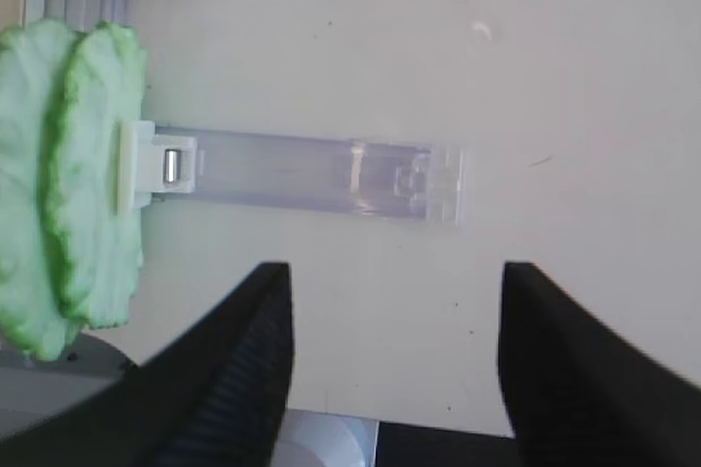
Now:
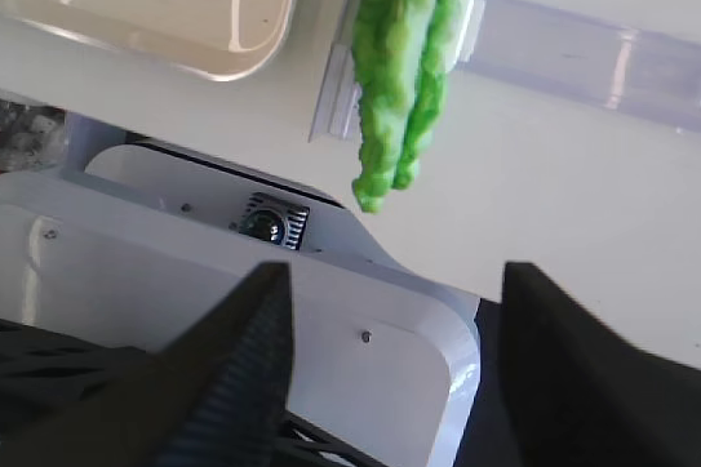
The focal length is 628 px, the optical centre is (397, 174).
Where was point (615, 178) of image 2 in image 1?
[342, 270]
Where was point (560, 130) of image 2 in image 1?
[287, 237]
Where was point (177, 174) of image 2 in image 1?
hidden
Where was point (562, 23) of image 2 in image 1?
[266, 146]
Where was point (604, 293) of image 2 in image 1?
[357, 376]
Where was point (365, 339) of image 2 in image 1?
hidden
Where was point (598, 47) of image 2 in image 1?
[300, 160]
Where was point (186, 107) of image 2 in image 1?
out of view
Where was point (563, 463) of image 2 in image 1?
on the gripper
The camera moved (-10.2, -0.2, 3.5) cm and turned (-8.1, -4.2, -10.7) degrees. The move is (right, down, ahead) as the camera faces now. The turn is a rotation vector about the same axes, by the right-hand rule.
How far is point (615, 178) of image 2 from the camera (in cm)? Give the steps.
Same point in image 1: (342, 270)
Lens distortion: small
Corrected for the turn = (342, 270) rotated by (8.1, 4.2, 10.7) degrees = (380, 173)
Disparity in x = 380 − 615 = -235 px
Pixels from centre = 380 − 397 = -17 px
Depth = (focal length × move right − pixels from centre × move ahead) ÷ disparity = (628 × (-10.2) − (-17) × 3.5) ÷ (-235) = (-6405.6 − (-59.5)) ÷ (-235) = -6346.1 ÷ (-235) = 27.0 cm
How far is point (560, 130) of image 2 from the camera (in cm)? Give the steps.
Same point in image 1: (287, 237)
Lens distortion: small
Corrected for the turn = (287, 237) rotated by (8.1, 4.2, 10.7) degrees = (333, 131)
Disparity in x = 333 − 560 = -227 px
Pixels from centre = 333 − 397 = -64 px
Depth = (focal length × move right − pixels from centre × move ahead) ÷ disparity = (628 × (-10.2) − (-64) × 3.5) ÷ (-227) = (-6405.6 − (-224)) ÷ (-227) = -6181.6 ÷ (-227) = 27.2 cm
